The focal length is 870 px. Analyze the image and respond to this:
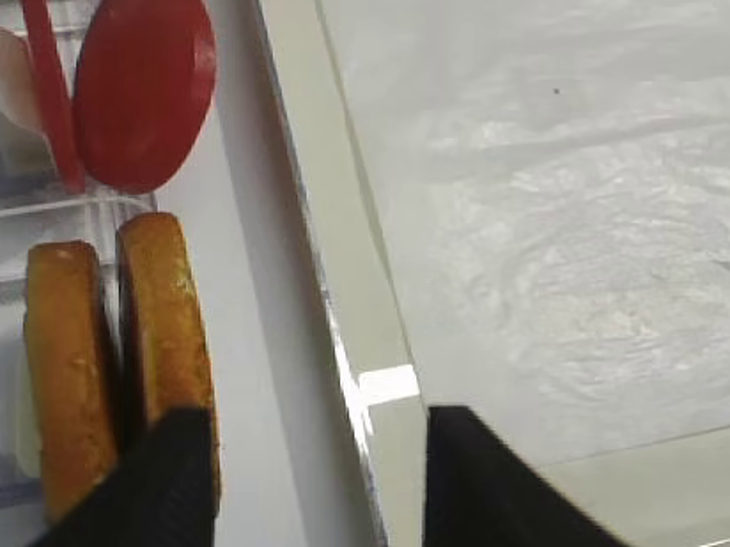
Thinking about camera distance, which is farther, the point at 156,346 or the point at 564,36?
the point at 564,36

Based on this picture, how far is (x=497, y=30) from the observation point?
39.6 centimetres

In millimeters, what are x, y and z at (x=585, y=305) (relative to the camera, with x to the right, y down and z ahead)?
(88, 13, 356)

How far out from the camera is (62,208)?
332 mm

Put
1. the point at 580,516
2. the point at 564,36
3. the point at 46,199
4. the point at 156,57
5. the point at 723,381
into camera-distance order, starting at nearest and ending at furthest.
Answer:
the point at 580,516 → the point at 156,57 → the point at 46,199 → the point at 723,381 → the point at 564,36

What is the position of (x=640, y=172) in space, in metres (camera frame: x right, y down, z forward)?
(0.118, -0.043, 0.382)

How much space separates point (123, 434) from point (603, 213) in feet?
0.752

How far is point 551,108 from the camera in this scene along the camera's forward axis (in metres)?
0.386

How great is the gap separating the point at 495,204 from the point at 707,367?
10.5 cm

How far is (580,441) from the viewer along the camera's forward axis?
1.101 feet

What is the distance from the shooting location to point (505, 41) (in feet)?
1.295

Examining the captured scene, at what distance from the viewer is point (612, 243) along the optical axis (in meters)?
0.368

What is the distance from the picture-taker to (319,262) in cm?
33.5

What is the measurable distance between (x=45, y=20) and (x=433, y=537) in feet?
0.777

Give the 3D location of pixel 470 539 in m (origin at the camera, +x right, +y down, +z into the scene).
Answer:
(0.011, 0.028, 0.094)

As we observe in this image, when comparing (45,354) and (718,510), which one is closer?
(45,354)

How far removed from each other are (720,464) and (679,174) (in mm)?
123

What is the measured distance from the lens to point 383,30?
1.264 ft

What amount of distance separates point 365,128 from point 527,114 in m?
0.072

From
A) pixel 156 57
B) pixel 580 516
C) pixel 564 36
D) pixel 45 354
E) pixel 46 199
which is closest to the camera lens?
pixel 580 516

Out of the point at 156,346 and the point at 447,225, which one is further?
the point at 447,225

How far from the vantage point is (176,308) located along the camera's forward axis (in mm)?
224

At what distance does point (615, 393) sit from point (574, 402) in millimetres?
17
